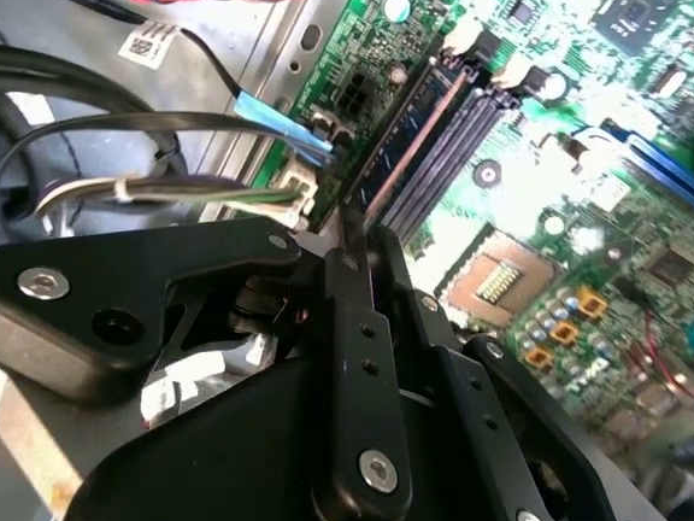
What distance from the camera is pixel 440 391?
8.9 cm

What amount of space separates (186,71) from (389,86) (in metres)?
0.077

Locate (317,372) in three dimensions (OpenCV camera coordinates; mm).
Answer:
(-5, 20, 85)

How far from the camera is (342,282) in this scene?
0.363 ft

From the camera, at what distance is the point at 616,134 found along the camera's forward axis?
0.180 metres

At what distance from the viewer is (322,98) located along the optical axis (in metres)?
0.173

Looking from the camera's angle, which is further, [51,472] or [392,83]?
[392,83]

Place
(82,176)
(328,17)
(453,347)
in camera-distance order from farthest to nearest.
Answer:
(82,176) → (328,17) → (453,347)

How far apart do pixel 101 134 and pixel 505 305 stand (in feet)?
0.631

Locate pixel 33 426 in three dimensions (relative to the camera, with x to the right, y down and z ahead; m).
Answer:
(-0.041, 0.022, 0.062)

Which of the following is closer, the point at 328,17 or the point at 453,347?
the point at 453,347

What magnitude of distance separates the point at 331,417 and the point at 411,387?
0.033 m

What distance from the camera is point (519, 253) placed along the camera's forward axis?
0.695ft

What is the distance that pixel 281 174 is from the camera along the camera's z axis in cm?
18.3

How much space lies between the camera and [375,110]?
17.5 centimetres

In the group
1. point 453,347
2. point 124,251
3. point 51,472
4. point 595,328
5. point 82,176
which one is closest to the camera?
point 51,472

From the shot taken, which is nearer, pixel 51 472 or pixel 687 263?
pixel 51 472

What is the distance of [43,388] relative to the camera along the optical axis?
0.212ft

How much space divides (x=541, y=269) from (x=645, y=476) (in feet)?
0.350

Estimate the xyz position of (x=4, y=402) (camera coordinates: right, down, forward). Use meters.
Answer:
(-0.048, 0.020, 0.065)

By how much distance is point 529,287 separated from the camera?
0.222 metres

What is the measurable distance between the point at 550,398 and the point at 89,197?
13.0 centimetres

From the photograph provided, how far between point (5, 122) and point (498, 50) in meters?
0.165
